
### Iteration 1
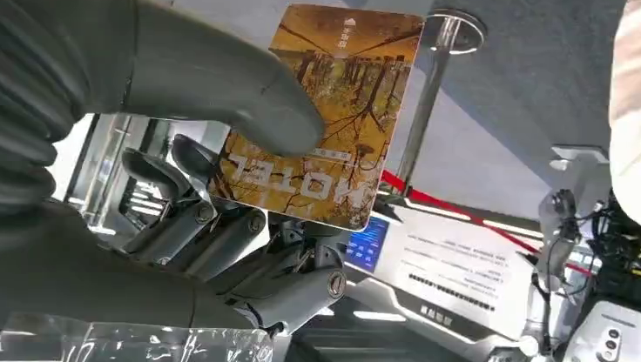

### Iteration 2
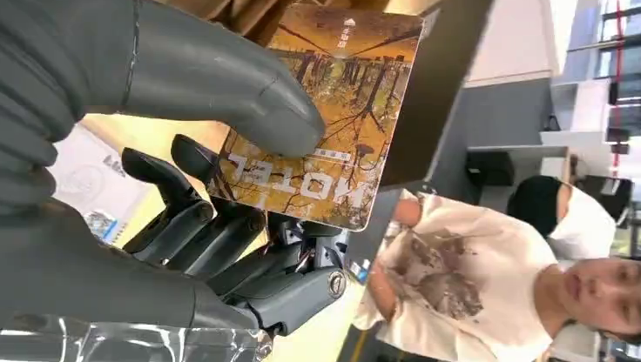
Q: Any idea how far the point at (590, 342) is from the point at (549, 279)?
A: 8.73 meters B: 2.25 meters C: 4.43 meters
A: B
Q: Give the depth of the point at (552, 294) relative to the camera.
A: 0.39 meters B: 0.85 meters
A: B
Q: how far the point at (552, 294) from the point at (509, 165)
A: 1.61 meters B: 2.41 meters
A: B
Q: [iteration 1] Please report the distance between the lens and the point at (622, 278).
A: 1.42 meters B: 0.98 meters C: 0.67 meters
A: A
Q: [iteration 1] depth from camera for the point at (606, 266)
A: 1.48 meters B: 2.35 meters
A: A
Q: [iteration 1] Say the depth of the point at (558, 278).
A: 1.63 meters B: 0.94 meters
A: A
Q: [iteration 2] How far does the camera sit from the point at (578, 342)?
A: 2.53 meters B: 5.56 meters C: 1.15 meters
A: A
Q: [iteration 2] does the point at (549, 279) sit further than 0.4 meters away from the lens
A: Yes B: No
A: A
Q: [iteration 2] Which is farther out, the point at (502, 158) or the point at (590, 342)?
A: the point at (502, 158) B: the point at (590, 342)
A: A
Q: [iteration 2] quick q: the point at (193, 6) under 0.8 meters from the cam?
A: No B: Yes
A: B
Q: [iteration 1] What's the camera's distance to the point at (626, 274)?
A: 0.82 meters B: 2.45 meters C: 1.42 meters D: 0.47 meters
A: C
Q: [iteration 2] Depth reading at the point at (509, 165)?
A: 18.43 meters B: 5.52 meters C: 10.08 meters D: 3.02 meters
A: D
